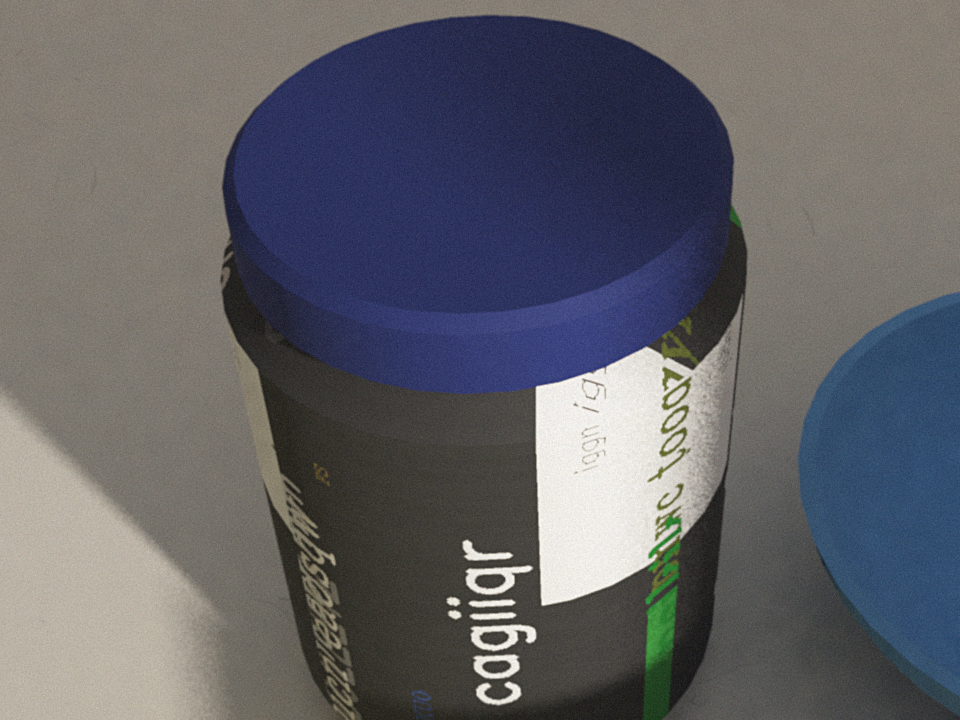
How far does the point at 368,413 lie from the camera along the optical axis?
0.695ft

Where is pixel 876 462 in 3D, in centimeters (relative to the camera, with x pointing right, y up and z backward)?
(8.0, -2.1, -30.8)

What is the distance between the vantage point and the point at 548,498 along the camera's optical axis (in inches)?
8.60

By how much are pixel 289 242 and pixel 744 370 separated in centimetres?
16.5

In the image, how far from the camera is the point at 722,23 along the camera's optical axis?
17.79 inches

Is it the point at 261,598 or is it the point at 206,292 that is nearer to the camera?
the point at 261,598

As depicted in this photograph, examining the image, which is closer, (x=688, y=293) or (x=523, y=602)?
(x=688, y=293)

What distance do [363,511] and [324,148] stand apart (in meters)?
0.054

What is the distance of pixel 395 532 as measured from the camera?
22.6 centimetres

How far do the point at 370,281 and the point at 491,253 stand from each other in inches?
0.67

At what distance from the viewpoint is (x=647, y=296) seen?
20.4 centimetres

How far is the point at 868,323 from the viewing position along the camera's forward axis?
1.177 ft

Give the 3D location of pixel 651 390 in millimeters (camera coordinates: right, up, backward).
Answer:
(24, -4, -214)

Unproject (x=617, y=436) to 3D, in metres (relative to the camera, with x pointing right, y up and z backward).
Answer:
(0.019, -0.011, -0.214)

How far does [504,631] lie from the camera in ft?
0.787

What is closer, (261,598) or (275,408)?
(275,408)

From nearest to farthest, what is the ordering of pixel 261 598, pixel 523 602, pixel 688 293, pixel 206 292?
pixel 688 293 < pixel 523 602 < pixel 261 598 < pixel 206 292

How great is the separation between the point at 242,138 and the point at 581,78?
0.173ft

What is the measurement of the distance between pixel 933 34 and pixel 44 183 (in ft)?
0.840

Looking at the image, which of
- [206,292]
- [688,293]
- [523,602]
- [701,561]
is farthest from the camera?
[206,292]

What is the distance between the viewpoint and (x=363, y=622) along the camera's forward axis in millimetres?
249

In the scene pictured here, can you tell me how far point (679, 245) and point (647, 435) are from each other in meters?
0.029

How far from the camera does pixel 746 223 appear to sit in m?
0.387
